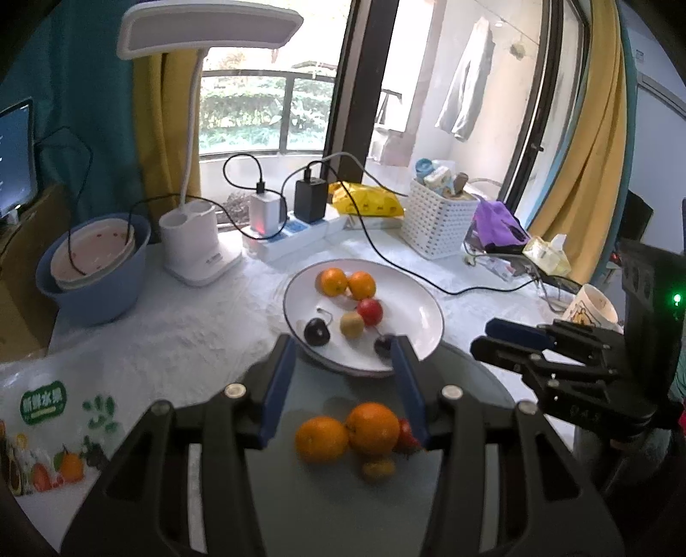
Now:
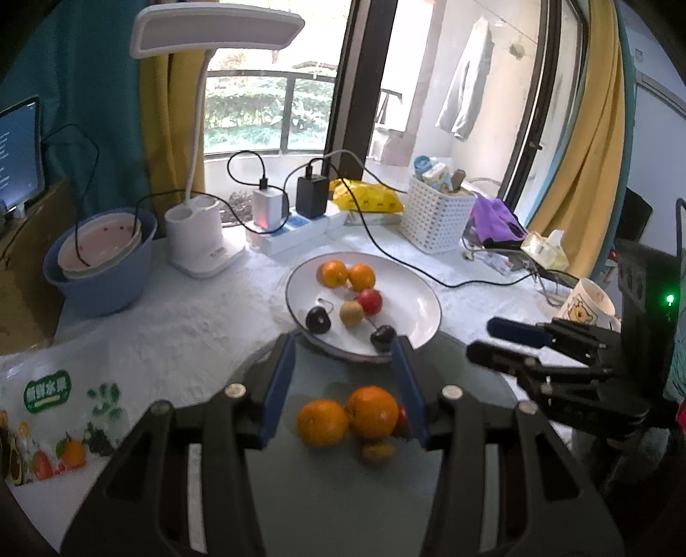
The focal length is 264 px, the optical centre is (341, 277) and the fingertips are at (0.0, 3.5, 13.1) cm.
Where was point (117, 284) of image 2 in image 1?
[111, 293]
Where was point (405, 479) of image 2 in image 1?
[406, 492]
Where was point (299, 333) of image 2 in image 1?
[298, 345]
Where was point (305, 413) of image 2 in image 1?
[304, 431]
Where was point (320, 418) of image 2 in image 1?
[319, 436]
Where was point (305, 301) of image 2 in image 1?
[303, 311]
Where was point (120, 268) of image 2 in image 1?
[113, 276]
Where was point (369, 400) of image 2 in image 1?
[370, 418]
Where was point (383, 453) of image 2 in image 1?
[385, 471]
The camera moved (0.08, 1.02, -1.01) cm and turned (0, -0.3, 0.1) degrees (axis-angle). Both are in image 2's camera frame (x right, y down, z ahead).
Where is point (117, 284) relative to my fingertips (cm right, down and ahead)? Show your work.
Same point in image 1: (111, 293)
Lens distortion: too large to triangulate
Estimated depth ≈ 20.3 cm
Right of the camera ≈ -23.6 cm
Down from the camera ≈ 0.8 cm
From the fingertips = (right, down, depth) − fingertips = (-23.6, 0.8, 20.3) − (0.0, 3.5, 13.1) = (-23.6, -2.7, 7.2) cm
Would the fingertips close on that exact spot? no
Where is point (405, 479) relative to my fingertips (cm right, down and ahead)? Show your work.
Same point in image 1: (406, 492)
Lens distortion: too large to triangulate
Estimated depth ≈ 16.1 cm
Right of the camera ≈ 5.2 cm
Down from the camera ≈ 16.3 cm
From the fingertips = (right, down, depth) − fingertips = (5.2, 16.3, 16.1) − (0.0, 3.5, 13.1) = (5.2, 12.8, 3.0) cm
Would the fingertips close on that exact spot? no
